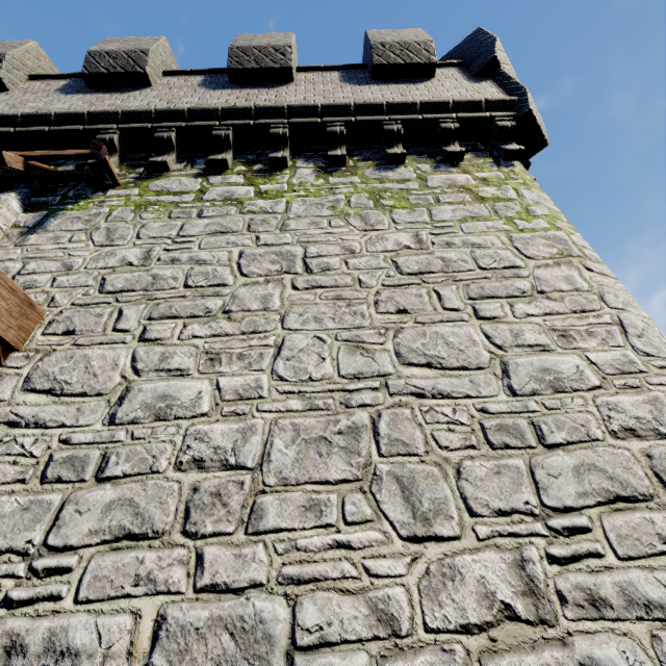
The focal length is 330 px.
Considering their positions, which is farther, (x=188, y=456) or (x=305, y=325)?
(x=305, y=325)

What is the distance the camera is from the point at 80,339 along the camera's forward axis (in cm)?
342

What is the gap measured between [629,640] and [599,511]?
695 millimetres

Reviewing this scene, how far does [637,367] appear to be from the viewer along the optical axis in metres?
3.10

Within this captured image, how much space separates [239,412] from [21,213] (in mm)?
4959

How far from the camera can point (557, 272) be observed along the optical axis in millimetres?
3939

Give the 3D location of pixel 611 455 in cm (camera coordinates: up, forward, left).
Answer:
(-96, 261, -218)

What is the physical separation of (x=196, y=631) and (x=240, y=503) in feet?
2.35

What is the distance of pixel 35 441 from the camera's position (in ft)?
9.03

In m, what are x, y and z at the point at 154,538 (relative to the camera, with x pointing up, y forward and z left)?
(-1.42, 2.31, 1.24)

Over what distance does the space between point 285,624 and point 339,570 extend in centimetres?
42

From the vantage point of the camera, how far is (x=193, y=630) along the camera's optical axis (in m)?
2.01

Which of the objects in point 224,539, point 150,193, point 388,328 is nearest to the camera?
point 224,539

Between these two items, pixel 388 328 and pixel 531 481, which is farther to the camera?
pixel 388 328

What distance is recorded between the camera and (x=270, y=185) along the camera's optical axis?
17.5 ft

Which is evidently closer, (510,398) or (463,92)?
(510,398)

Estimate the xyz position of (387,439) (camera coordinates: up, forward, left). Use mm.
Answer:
(-870, 2715, -445)

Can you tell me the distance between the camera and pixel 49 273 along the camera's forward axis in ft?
13.4

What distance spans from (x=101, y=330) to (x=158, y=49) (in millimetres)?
7495

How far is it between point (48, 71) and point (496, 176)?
10.6 meters

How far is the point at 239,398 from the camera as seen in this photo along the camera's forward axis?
2973mm

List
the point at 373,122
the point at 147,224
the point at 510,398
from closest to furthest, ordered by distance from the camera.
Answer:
the point at 510,398
the point at 147,224
the point at 373,122

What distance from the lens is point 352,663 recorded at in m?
1.91
